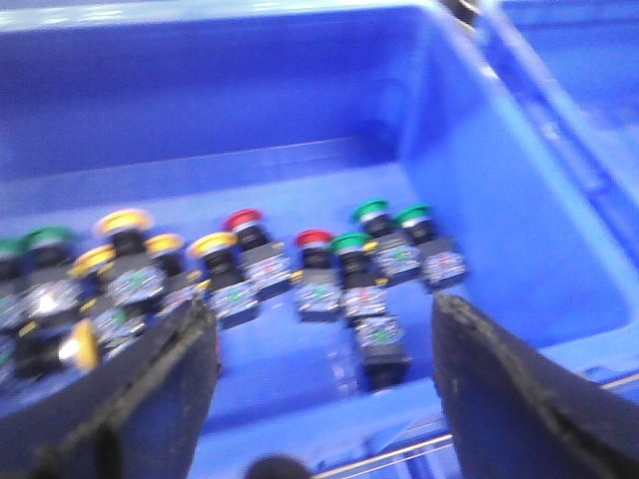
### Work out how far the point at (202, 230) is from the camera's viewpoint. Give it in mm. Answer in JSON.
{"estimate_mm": 454}

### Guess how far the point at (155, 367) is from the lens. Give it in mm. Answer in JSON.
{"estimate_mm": 84}

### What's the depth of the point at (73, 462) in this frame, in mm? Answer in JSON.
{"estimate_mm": 61}

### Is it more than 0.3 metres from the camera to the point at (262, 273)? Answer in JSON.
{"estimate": true}

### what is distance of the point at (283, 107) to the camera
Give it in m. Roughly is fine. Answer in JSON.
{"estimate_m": 0.47}

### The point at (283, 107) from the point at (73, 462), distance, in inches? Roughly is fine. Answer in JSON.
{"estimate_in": 17}

